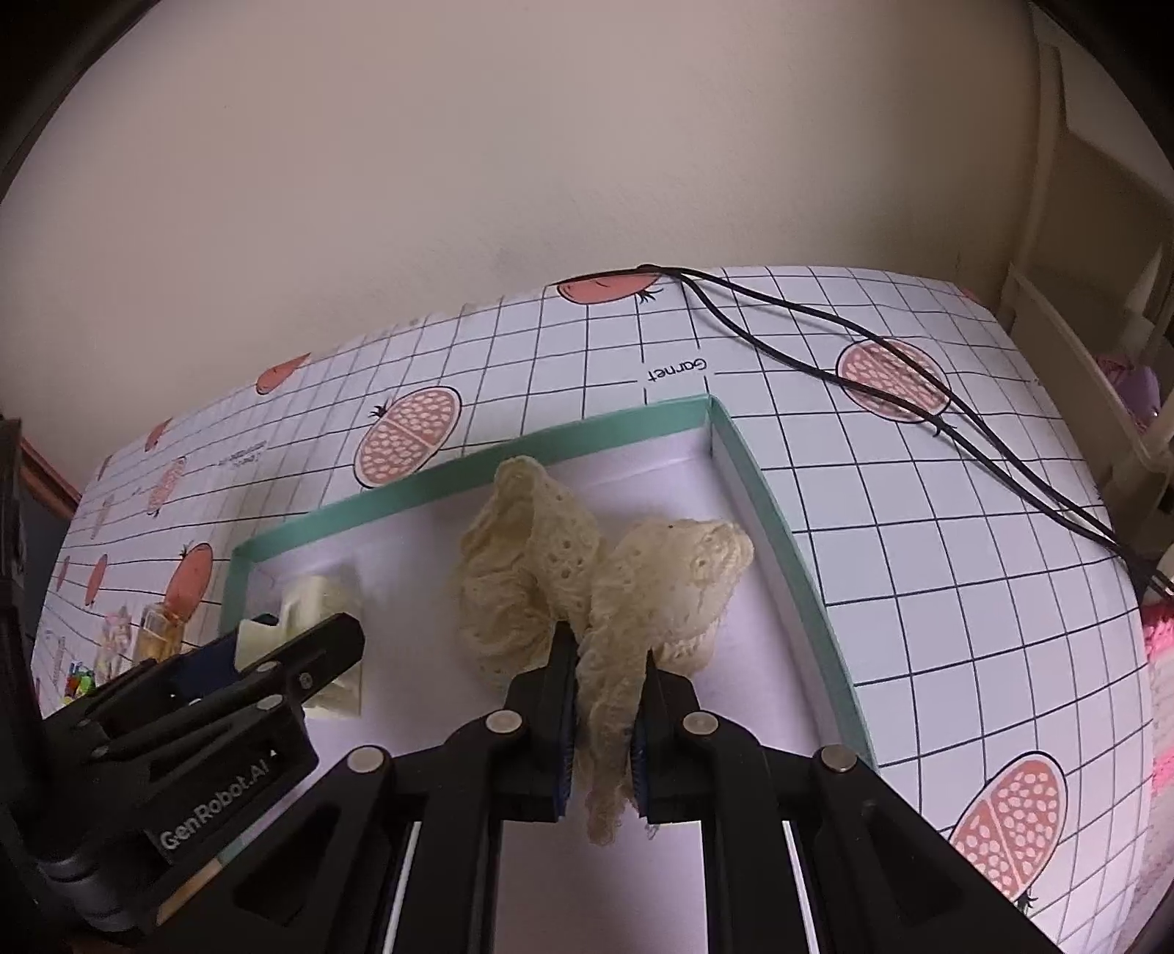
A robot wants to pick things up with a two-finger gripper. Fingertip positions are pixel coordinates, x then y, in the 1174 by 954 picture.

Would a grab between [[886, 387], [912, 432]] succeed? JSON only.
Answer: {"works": false, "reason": "slips"}

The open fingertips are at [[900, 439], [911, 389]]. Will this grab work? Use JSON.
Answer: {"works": true}

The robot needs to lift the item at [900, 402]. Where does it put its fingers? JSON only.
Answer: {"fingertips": [[894, 429], [903, 391]]}

